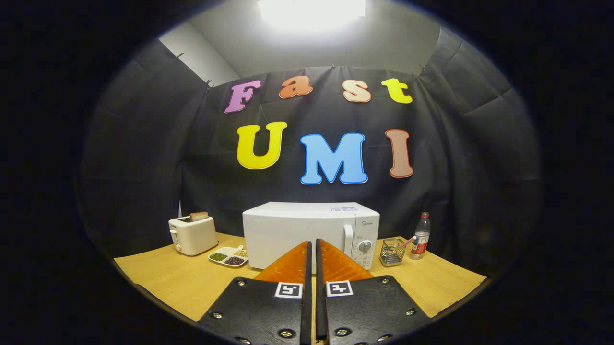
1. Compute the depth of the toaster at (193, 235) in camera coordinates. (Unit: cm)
About 44.1 cm from the camera.
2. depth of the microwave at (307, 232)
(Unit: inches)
Estimated at 16.0 in.
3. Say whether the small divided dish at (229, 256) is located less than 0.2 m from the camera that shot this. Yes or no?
No.
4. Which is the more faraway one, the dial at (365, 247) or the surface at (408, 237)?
The surface at (408, 237).
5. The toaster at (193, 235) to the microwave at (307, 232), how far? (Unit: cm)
Somewhere around 45.4 cm.
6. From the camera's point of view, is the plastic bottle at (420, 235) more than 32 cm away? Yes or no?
Yes.
